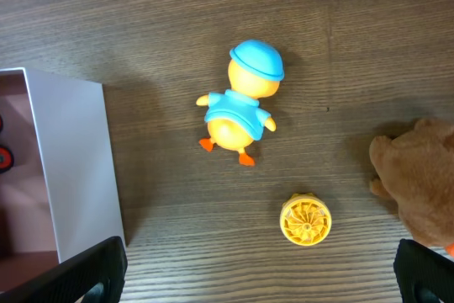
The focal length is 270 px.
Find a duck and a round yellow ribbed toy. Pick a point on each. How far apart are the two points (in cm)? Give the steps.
Duck: at (237, 121), depth ~ 24.3 cm
Round yellow ribbed toy: at (304, 217), depth ~ 27.1 cm
Offset across the image ~ 11.2 cm
Depth offset = 27.1 - 24.3 = 2.8 cm
Straight-line distance = sqrt(offset across the image**2 + depth offset**2) = sqrt(11.2**2 + 2.8**2) = 11.5 cm
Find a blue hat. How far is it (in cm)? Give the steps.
Position in the image: (254, 55)
Opposite edges: (236, 46), (283, 70)
Span in pixels = sqrt((283 - 236)**2 + (70 - 46)**2) = 53 px
True span ~ 4.6 cm
Depth = focal length * true span / span in pixels = 270 * 4.6 / 53 = 23.4 cm
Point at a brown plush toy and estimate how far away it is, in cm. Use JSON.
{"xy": [434, 164], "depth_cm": 20.6}
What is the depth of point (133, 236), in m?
0.313
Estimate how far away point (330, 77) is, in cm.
28.0
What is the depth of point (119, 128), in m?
0.301
